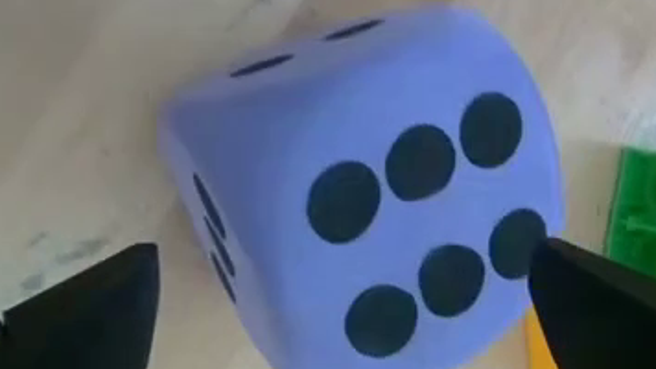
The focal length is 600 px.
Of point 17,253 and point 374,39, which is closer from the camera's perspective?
point 374,39

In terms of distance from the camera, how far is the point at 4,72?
0.515ft

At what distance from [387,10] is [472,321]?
112 millimetres

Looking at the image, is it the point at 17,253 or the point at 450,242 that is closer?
the point at 450,242

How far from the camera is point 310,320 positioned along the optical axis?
123mm

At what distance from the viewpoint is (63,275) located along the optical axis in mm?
174

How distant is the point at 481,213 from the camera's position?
0.14 metres

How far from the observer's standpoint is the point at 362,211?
124mm

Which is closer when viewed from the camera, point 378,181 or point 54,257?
point 378,181

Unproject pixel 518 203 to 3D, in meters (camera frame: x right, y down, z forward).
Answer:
(0.044, 0.004, 0.141)

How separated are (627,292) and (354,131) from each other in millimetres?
56

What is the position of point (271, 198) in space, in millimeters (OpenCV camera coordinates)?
(-11, 3, 115)

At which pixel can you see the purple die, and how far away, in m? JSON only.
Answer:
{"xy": [365, 251], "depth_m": 0.126}

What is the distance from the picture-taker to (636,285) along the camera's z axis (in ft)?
0.28

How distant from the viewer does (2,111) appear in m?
0.16

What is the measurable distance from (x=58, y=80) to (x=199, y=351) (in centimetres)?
9.8

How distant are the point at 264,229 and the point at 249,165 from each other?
0.042 feet

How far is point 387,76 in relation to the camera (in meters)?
0.12
